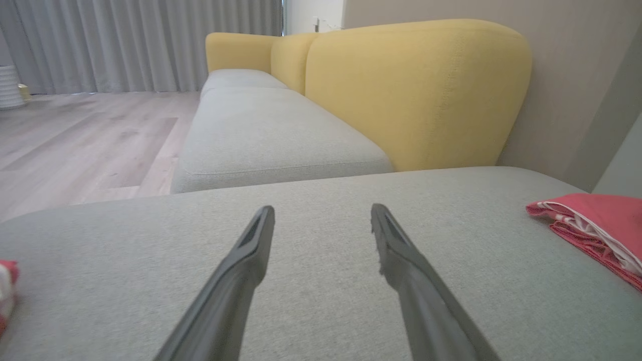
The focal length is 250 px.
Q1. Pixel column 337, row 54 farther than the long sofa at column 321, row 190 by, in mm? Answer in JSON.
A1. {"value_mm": 653}

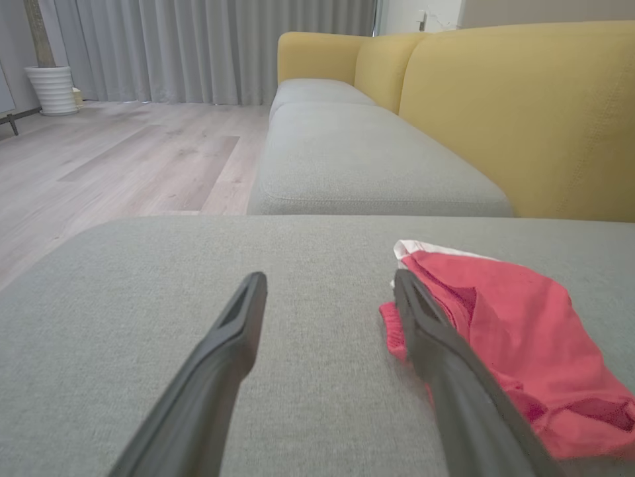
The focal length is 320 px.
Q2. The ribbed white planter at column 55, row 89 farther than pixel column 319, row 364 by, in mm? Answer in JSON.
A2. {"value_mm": 2461}

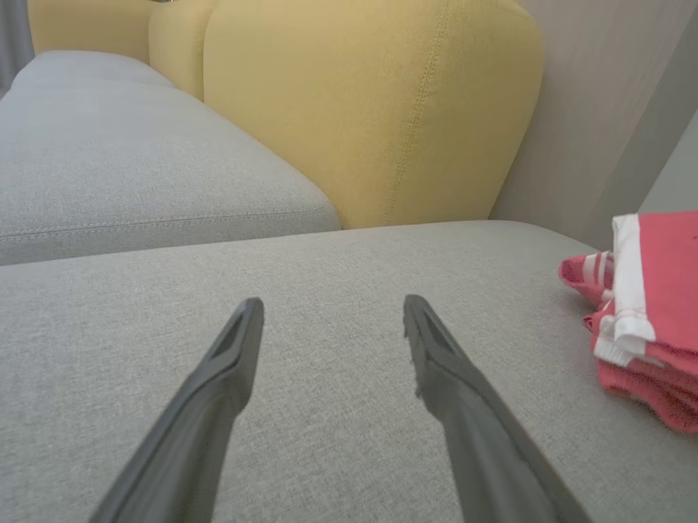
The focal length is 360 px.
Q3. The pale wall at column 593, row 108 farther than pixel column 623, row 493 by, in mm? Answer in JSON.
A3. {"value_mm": 436}

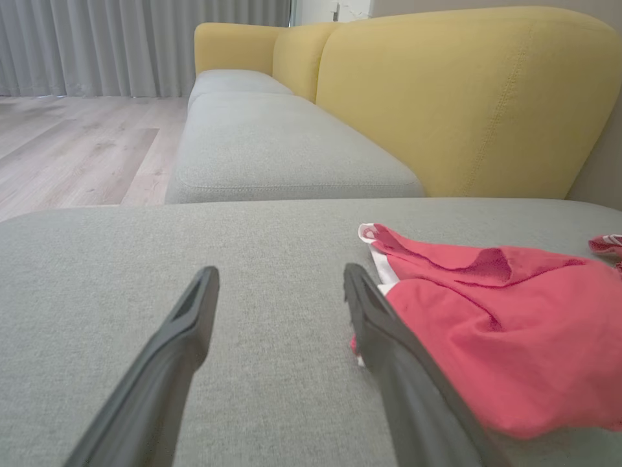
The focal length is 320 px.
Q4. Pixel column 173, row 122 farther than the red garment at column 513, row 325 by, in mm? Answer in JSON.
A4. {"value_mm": 2161}

